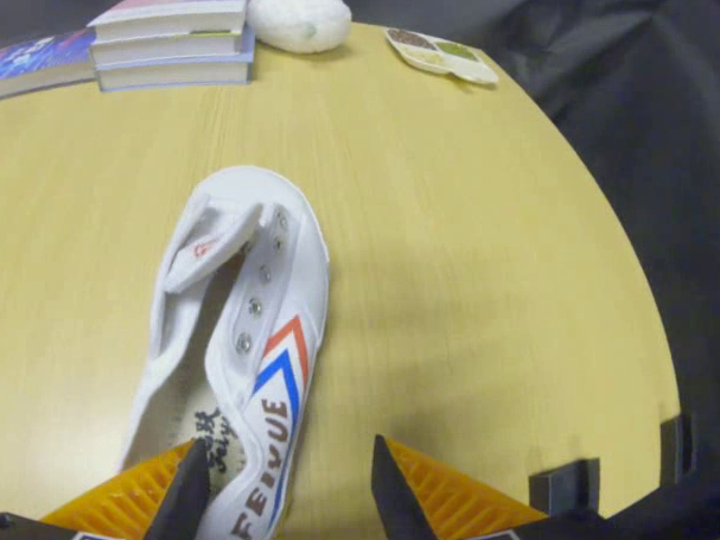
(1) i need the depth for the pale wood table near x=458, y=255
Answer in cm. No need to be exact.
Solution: 31 centimetres
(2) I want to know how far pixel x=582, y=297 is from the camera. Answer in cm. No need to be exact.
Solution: 34 centimetres
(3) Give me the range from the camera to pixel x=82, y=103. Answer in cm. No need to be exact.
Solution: 31 centimetres
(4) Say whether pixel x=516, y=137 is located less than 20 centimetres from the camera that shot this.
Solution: No
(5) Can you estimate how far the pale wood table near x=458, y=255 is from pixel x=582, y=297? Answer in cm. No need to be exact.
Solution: 15 centimetres
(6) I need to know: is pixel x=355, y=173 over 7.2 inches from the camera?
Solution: Yes
